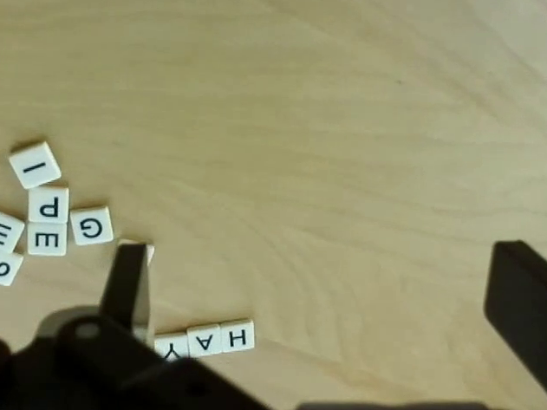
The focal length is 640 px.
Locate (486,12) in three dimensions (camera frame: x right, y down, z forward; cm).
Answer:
(9.7, -8.9, 30.2)

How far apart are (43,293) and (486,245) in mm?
243

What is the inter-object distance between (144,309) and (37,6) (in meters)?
0.17

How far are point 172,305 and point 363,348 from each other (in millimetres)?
120

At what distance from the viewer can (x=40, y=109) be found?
0.28 m

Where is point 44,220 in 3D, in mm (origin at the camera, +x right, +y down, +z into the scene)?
(-111, 8, 299)

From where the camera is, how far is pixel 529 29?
12.22 inches

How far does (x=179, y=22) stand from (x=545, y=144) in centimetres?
20.0

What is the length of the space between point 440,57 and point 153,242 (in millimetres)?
167

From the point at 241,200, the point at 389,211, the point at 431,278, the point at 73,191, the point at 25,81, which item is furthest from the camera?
the point at 431,278

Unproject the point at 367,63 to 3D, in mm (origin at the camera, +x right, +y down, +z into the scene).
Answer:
(43, -66, 302)

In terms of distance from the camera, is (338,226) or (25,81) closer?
(25,81)

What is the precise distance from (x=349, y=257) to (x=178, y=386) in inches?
10.54

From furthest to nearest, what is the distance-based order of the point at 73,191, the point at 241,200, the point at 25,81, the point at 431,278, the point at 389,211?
1. the point at 431,278
2. the point at 389,211
3. the point at 241,200
4. the point at 73,191
5. the point at 25,81

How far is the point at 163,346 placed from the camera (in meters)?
0.35

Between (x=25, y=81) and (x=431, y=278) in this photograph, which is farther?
(x=431, y=278)

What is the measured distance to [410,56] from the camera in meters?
0.30

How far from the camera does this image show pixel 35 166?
28.5 centimetres

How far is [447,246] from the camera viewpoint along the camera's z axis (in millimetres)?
364

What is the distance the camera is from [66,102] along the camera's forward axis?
0.28 metres

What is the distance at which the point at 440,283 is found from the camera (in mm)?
376

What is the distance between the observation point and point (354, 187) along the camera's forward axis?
1.094 feet

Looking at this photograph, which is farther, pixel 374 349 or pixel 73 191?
pixel 374 349
